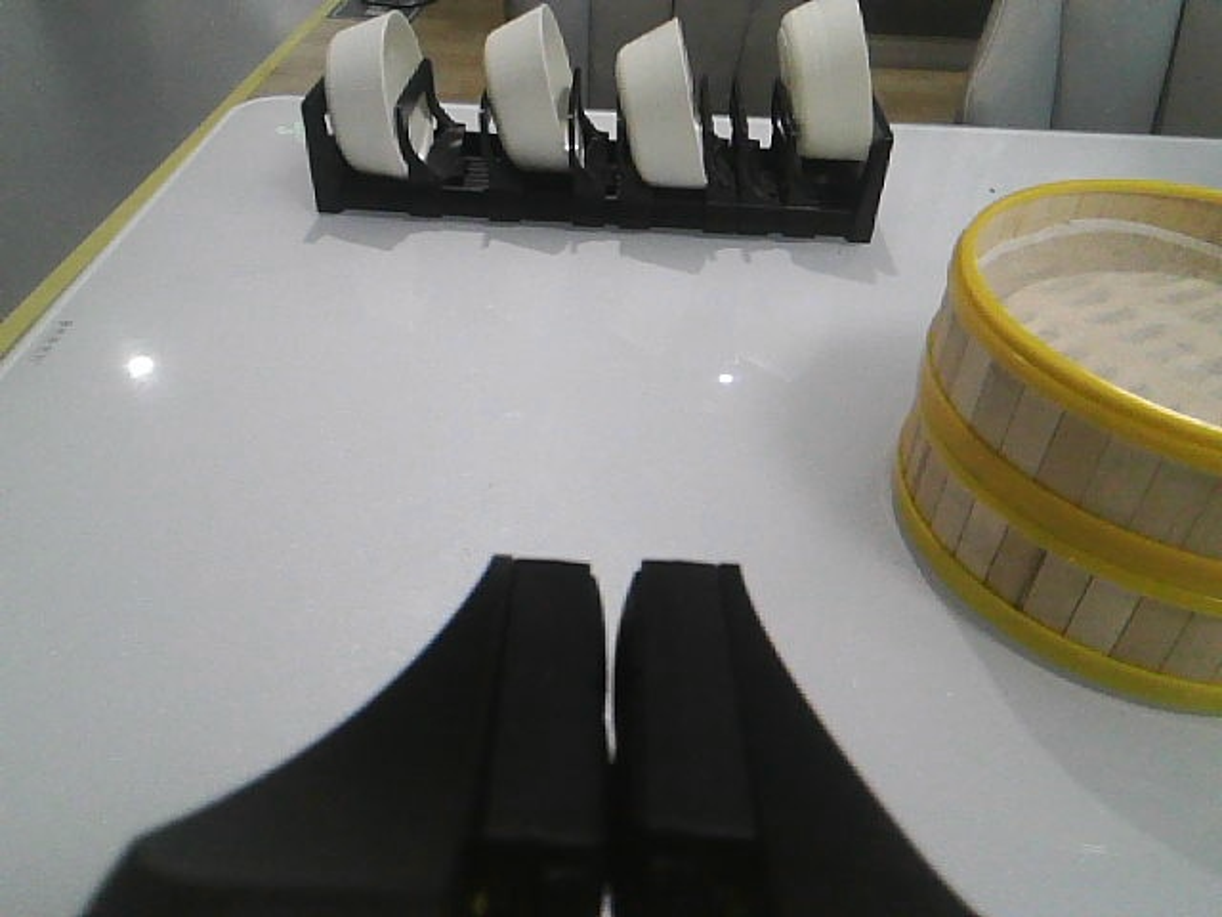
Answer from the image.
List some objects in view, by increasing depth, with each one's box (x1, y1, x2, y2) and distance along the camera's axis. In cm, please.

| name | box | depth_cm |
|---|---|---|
| round wooden basket | [895, 181, 1222, 714] | 34.9 |
| white cup | [777, 0, 873, 160] | 61.7 |
| white cup | [615, 19, 706, 189] | 62.1 |
| white cup | [325, 11, 433, 178] | 62.7 |
| white cup | [485, 4, 573, 172] | 63.2 |
| black dish rack | [302, 59, 894, 243] | 68.5 |
| gray chair | [962, 0, 1222, 136] | 96.6 |

